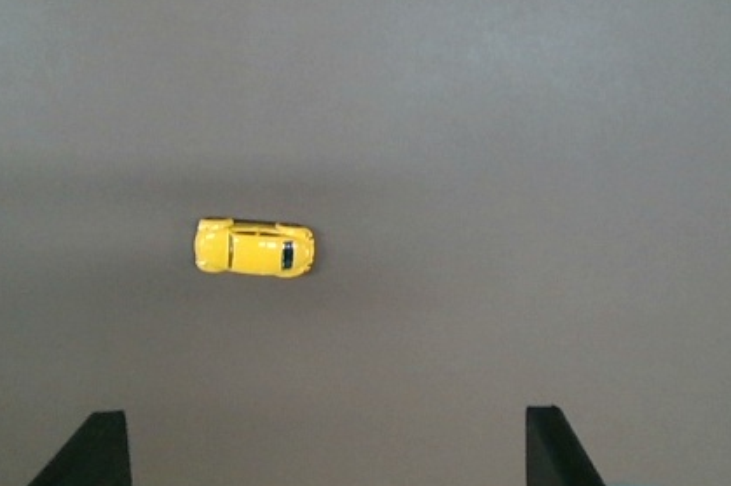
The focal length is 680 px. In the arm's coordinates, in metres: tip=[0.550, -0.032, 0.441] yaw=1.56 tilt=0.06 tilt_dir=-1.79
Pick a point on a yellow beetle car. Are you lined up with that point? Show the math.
Yellow beetle car: at (248, 248)
Going straight down, the gripper lands at: (384, 188)
Error right in the image ≈ -0.114 m
Error up in the image ≈ -0.045 m
Image right, in the arm's axes = (cos(yaw), sin(yaw)) = (cos(1.56), sin(1.56)) = (0.011, 1.000)
Image up, in the arm's axes = (-sin(yaw), cos(yaw)) = (-1.000, 0.011)
Move = error right · image right + error up · image up = -0.114 · (0.011, 1.000) + (-0.045) · (-1.000, 0.011) = (0.044, -0.114) m
Target = tip + move = (0.550, -0.032) + (0.044, -0.114) = (0.594, -0.146) m
Length of the move = √(0.044² + (-0.114)²) = 0.122 m
Lined up (within 0.02 m)? 0.122 ≥ 0.02, so no
